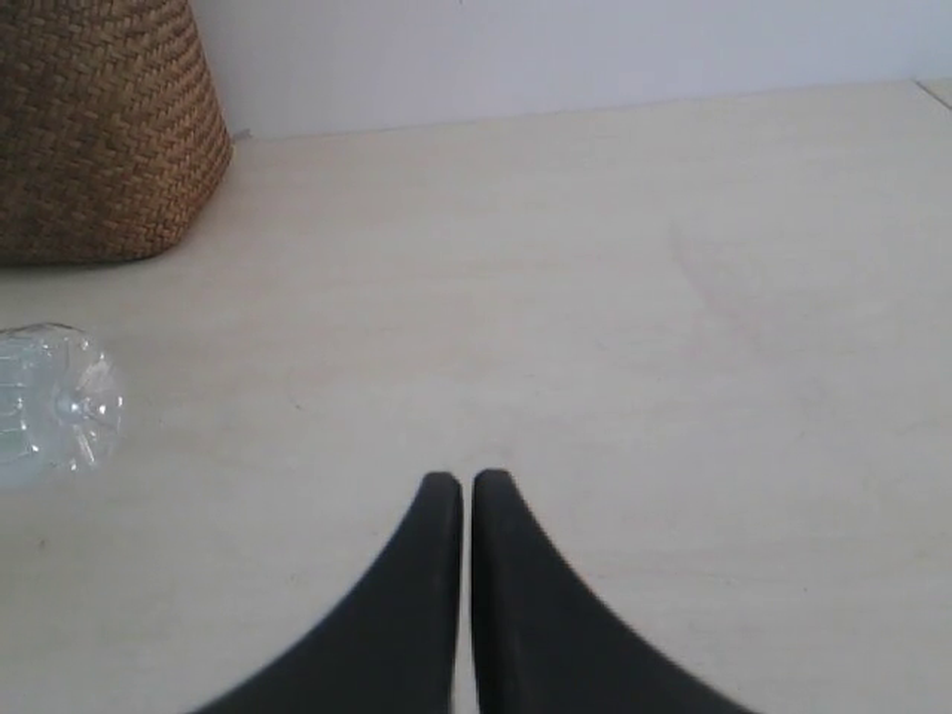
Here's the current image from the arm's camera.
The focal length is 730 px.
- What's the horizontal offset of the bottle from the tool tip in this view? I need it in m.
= 0.213 left
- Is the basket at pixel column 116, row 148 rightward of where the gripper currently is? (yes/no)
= No
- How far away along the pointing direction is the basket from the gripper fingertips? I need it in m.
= 0.348
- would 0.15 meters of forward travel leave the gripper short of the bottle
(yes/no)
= Yes
